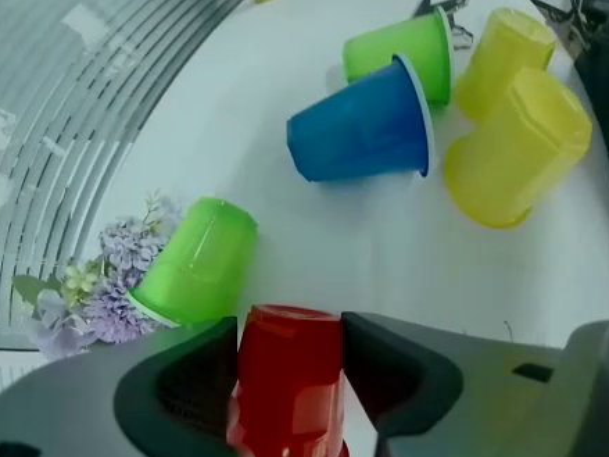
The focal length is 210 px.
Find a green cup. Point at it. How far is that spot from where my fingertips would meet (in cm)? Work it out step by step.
Where the fingertips would meet: at (297, 313), depth: about 11.0 cm
Green cup: at (197, 260), depth: about 10.8 cm
Forward = object depth - fingertip depth = 10.8 - 11.0 = -0.2 cm
Right of the fingertips: about -5.4 cm
Down from the fingertips: about -3.0 cm
Straight-line distance = sqrt(forward^2 + right^2 + down^2) = sqrt((-0.2)^2 + (-5.4)^2 + (-3.0)^2) = 6.2 cm
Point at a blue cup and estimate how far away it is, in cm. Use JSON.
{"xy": [362, 127], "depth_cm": 9.6}
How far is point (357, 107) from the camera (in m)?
0.10
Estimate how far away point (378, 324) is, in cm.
6.7
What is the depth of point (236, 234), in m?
0.12
